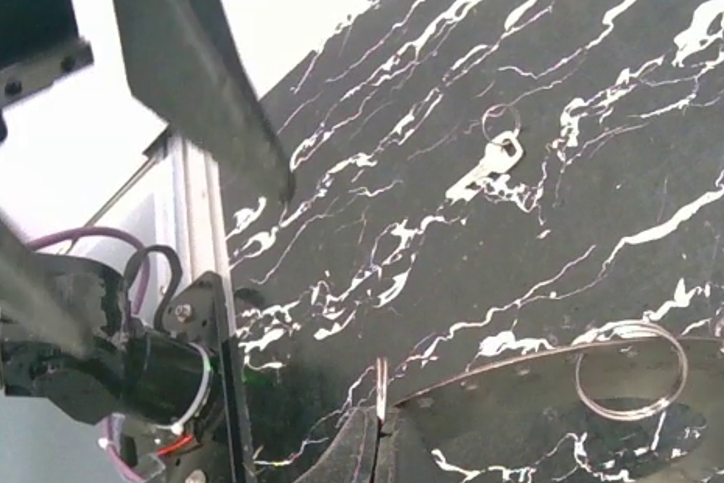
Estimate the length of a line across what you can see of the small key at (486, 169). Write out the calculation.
Real size ≈ 4.8 cm
Opposite edges: (457, 200), (516, 140)
Size in the image = √((516 - 457)² + (200 - 140)²) = 84 px
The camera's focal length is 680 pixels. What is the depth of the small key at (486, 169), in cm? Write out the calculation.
Depth = focal length · real size / size in the image = 680 · 4.8 / 84 = 38.9 cm
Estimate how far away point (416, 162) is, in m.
0.438
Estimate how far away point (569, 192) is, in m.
0.356
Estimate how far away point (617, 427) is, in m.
0.296
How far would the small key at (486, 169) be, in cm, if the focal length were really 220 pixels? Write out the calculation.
Depth = focal length · real size / size in the image = 220 · 4.8 / 84 = 12.6 cm
